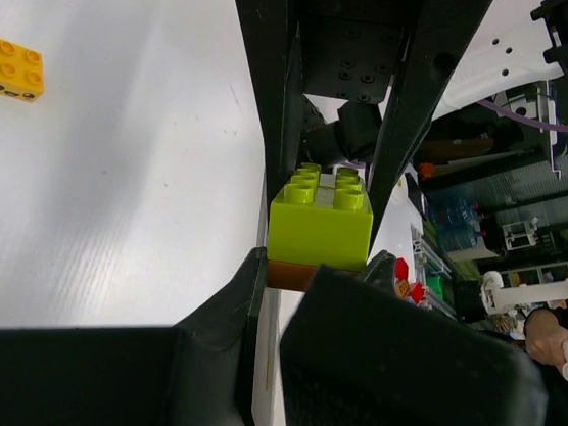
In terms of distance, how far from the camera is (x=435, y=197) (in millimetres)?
4446

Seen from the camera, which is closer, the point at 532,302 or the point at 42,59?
the point at 42,59

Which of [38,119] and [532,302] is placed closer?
[38,119]

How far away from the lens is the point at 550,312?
1.042 metres

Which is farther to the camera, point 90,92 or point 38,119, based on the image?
point 90,92

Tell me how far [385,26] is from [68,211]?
259 mm

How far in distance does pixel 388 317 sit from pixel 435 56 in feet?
0.363

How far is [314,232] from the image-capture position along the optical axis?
12.9 cm

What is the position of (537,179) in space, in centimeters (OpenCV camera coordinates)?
(266.1, -35.4, 411.8)

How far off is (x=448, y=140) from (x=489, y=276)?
355.0 cm

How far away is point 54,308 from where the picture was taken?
0.903ft

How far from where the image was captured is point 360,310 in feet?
0.144

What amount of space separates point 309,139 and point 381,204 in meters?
0.464

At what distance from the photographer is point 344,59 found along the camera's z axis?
0.563 ft

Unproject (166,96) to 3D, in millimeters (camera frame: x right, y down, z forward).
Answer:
(-121, -119, 414)

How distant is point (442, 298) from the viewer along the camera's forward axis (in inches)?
39.75

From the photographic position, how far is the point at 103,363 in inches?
1.49

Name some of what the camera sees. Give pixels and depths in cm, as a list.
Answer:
- brown brick (294, 273): 13.5 cm
